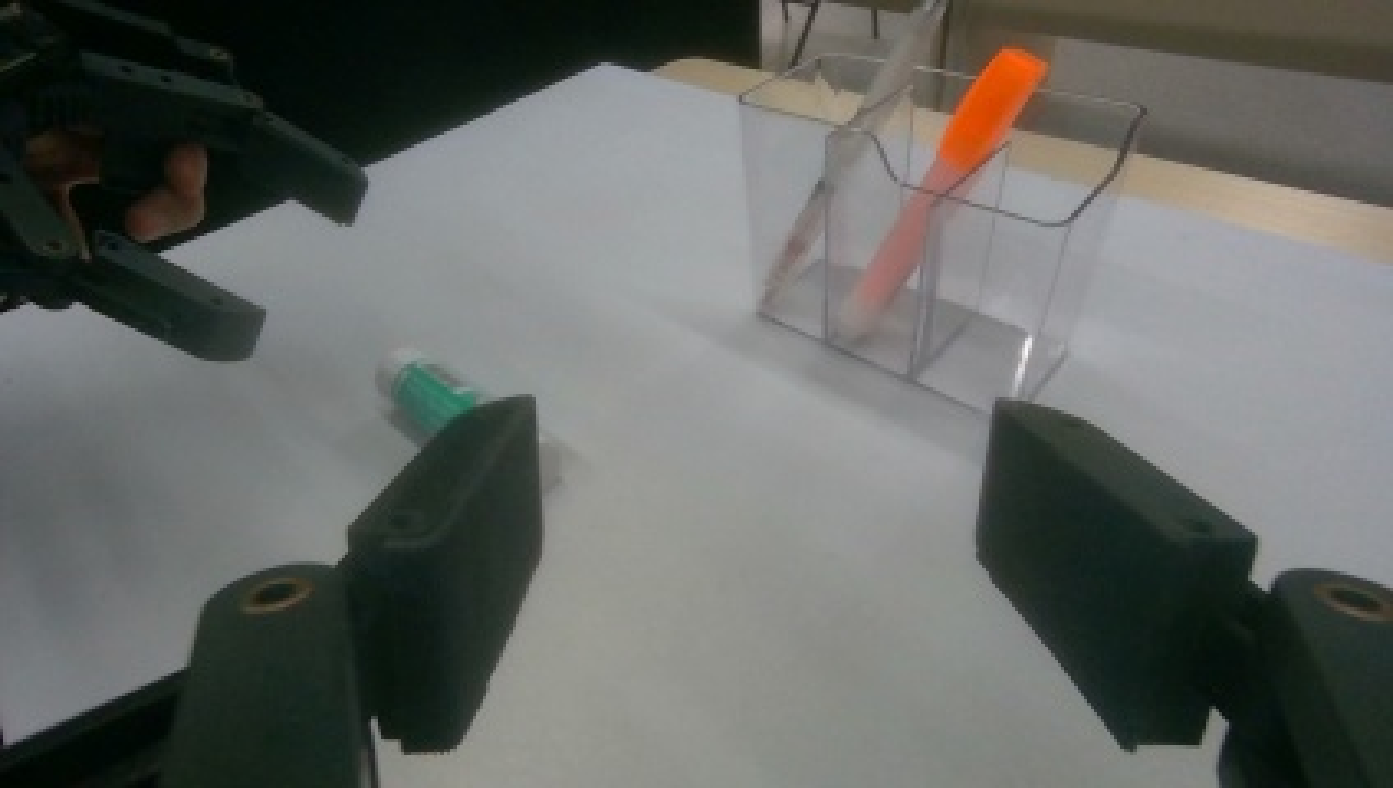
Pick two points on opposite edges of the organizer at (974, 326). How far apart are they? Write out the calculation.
Real size: about 11.6 cm
Edge pixels: (896, 371), (947, 73)
Apparent size = sqrt((947 - 896)^2 + (371 - 73)^2) = 302 px
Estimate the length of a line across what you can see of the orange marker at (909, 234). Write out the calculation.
Real size: about 11.9 cm
Edge pixels: (845, 336), (1024, 53)
Apparent size = sqrt((1024 - 845)^2 + (336 - 53)^2) = 335 px
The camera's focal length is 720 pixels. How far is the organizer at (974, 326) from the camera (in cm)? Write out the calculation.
Depth = focal length * real size / apparent size = 720 * 11.6 / 302 = 27.7 cm
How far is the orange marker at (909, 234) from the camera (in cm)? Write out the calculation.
Depth = focal length * real size / apparent size = 720 * 11.9 / 335 = 25.6 cm
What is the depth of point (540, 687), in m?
0.213
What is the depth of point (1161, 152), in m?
1.745
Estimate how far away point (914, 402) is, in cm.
28.5
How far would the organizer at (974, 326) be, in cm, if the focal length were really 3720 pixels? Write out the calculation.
Depth = focal length * real size / apparent size = 3720 * 11.6 / 302 = 142.9 cm
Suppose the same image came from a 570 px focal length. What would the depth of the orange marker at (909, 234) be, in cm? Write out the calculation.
Depth = focal length * real size / apparent size = 570 * 11.9 / 335 = 20.2 cm
